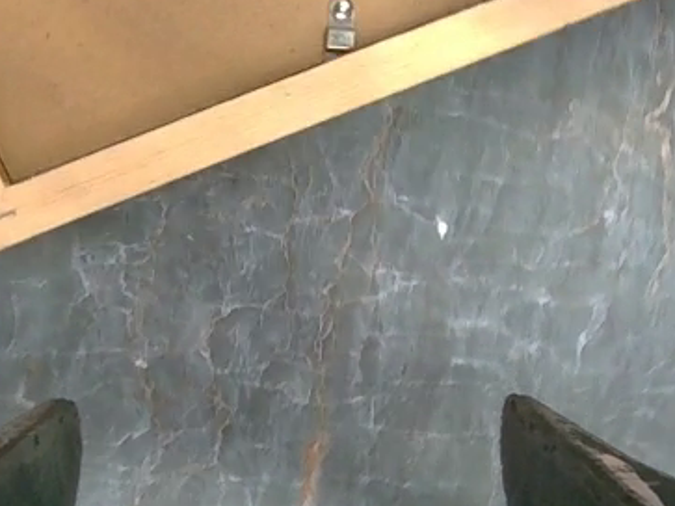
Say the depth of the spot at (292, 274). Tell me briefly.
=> 25.9 centimeters.
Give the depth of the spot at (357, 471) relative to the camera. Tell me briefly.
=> Somewhere near 27.1 centimeters.
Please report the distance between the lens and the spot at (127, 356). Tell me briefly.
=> The spot at (127, 356) sits about 25.2 centimeters away.
